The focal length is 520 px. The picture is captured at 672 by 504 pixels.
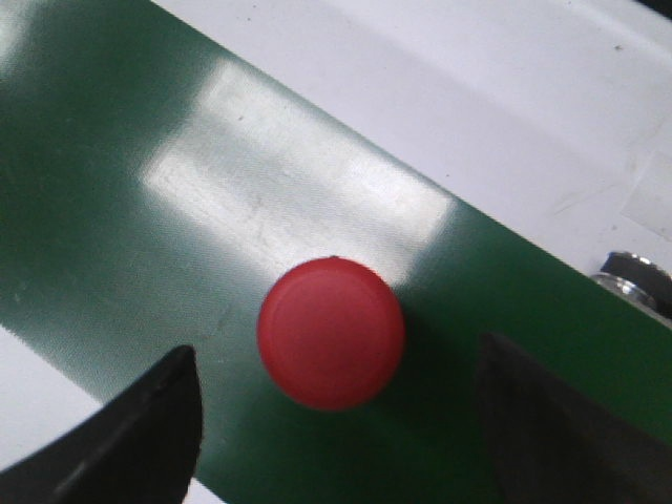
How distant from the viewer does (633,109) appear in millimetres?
280

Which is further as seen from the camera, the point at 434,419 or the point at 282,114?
the point at 282,114

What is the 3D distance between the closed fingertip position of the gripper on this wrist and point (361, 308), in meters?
0.026

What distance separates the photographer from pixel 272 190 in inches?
8.50

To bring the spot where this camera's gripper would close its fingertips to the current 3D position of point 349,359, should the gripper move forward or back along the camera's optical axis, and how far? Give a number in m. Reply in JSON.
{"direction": "forward", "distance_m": 0.020}

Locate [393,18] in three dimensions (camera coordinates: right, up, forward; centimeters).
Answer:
(3.5, 12.7, 29.9)

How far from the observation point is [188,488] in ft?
0.346

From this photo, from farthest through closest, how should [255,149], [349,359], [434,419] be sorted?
[255,149] → [434,419] → [349,359]

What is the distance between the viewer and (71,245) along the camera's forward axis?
0.716 ft

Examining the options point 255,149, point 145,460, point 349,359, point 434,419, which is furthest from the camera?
point 255,149

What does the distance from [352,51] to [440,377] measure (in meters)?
0.190

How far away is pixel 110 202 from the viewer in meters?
0.220

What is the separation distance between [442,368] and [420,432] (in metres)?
0.025

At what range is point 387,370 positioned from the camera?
0.138 metres

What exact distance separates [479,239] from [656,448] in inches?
5.49

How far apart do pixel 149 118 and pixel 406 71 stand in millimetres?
145

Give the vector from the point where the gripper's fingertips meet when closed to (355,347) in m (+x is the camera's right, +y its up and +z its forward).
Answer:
(0.003, 0.004, 0.021)

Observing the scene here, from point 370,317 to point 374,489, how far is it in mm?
93

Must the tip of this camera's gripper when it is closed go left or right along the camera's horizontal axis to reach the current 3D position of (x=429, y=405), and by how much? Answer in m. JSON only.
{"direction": "right", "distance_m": 0.034}

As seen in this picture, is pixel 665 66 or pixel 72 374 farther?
pixel 665 66

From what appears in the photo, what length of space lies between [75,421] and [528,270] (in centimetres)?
24.4

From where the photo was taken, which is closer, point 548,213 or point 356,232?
point 356,232

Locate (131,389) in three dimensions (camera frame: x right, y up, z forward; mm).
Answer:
(-36, -27, 93)

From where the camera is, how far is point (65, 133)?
0.746 feet

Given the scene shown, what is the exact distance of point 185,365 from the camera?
0.337 ft

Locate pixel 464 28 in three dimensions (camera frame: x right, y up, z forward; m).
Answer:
(0.075, 0.119, 0.294)

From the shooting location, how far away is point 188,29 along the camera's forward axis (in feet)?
0.753
